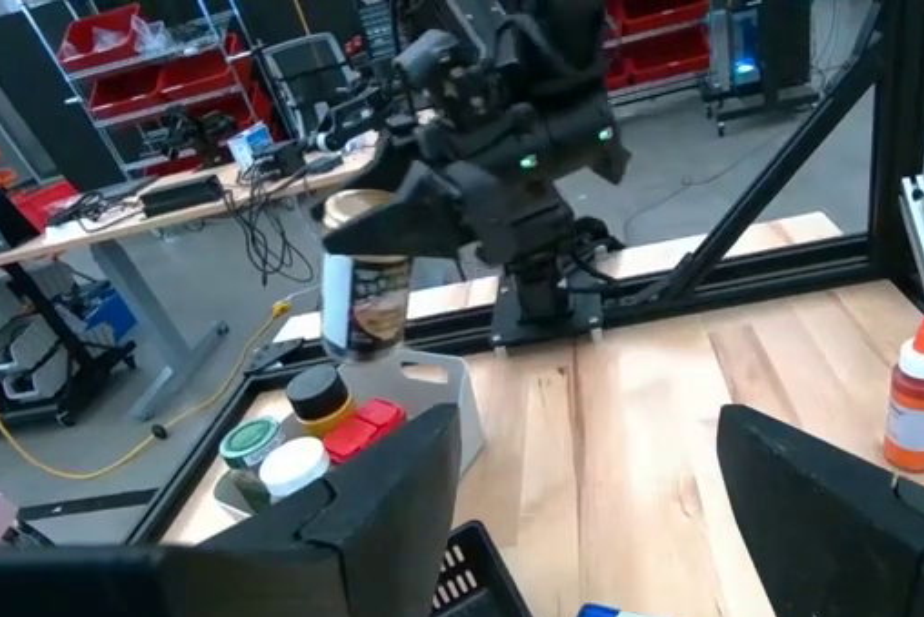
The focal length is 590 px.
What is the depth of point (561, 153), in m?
0.393
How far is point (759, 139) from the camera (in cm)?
351.0
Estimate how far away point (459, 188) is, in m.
0.323
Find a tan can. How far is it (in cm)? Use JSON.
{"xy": [362, 279], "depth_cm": 37.3}
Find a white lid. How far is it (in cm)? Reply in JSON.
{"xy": [293, 465], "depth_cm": 39.6}
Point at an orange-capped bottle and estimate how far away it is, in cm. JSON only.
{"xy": [921, 375], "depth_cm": 36.7}
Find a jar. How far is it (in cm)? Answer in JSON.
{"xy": [253, 439], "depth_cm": 43.6}
